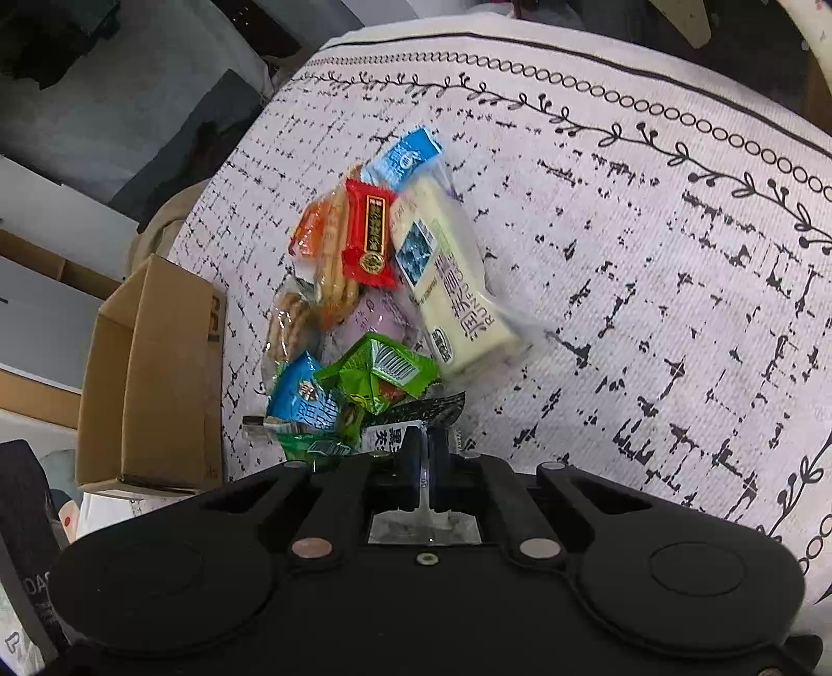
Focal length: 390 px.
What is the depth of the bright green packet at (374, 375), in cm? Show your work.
Physical size ≈ 3.4 cm
Endpoints: (360, 405), (392, 340)
Apparent size = √((392 - 360)² + (405 - 340)²) = 72 px
Depth = focal length · physical size / apparent size = 390 · 3.4 / 72 = 18.4 cm
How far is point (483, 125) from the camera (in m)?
0.230
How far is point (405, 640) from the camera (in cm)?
3.8
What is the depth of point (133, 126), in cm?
120.2
